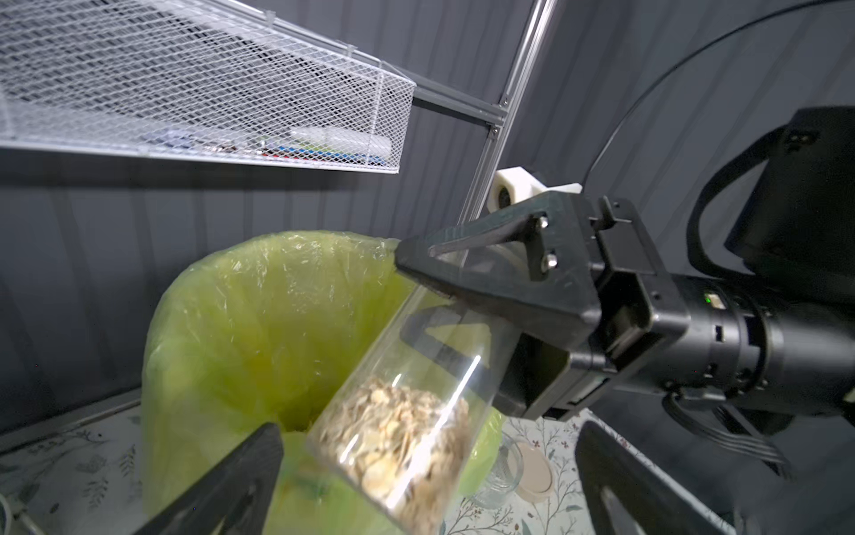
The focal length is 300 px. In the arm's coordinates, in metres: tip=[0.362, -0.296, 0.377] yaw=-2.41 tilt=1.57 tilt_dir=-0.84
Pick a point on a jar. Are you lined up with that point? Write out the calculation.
Jar: at (406, 376)
Where the gripper would land if it went straight down: (427, 436)
Gap right in the image ≈ -0.009 m
Gap up in the image ≈ 0.014 m
Image right, in the arm's axes = (cos(yaw), sin(yaw)) = (cos(-2.41), sin(-2.41)) = (-0.744, -0.668)
Image up, in the arm's axes = (-sin(yaw), cos(yaw)) = (0.668, -0.744)
Move = gap right × image right + gap up × image up = -0.009 × (-0.744, -0.668) + 0.014 × (0.668, -0.744) = (0.016, -0.004) m
Goal = tip + move = (0.362, -0.296) + (0.016, -0.004) = (0.378, -0.300) m
Length of the move = √(0.016² + (-0.004)²) = 0.016 m
Lined up (within 0.02 m)? 0.016 < 0.02, so yes
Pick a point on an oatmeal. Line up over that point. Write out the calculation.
Oatmeal: at (397, 439)
Where the gripper would land if it went straight down: (427, 436)
Gap right in the image ≈ -0.009 m
Gap up in the image ≈ -0.003 m
Image right, in the arm's axes = (cos(yaw), sin(yaw)) = (cos(-2.41), sin(-2.41)) = (-0.744, -0.668)
Image up, in the arm's axes = (-sin(yaw), cos(yaw)) = (0.668, -0.744)
Move = gap right × image right + gap up × image up = -0.009 × (-0.744, -0.668) + (-0.003) × (0.668, -0.744) = (0.005, 0.008) m
Goal = tip + move = (0.362, -0.296) + (0.005, 0.008) = (0.367, -0.288) m
Length of the move = √(0.005² + 0.008²) = 0.009 m
Lined up before the move (within 0.02 m)? 0.009 < 0.02, so yes
